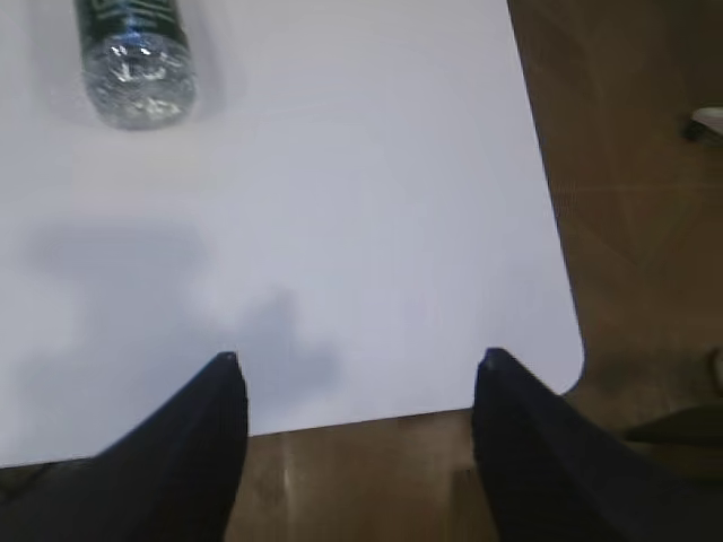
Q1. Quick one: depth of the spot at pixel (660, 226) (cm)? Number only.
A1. 134

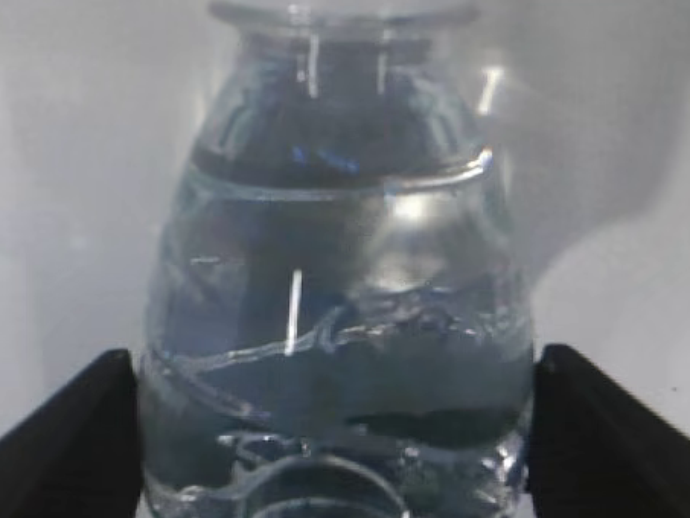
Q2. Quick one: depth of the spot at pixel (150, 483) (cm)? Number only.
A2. 12

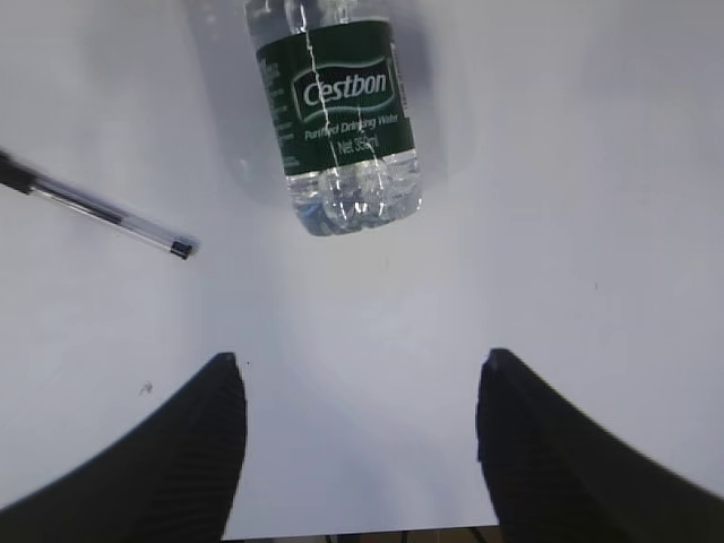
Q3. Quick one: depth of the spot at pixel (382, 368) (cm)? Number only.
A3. 31

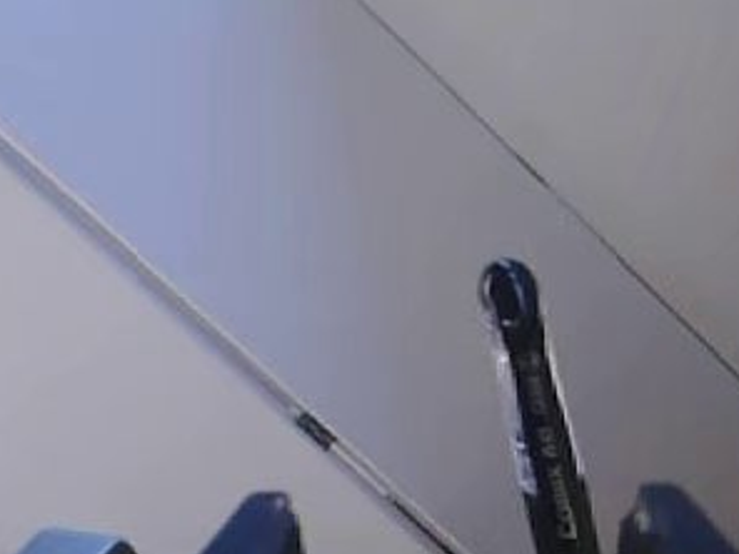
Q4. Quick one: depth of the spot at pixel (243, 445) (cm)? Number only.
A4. 140

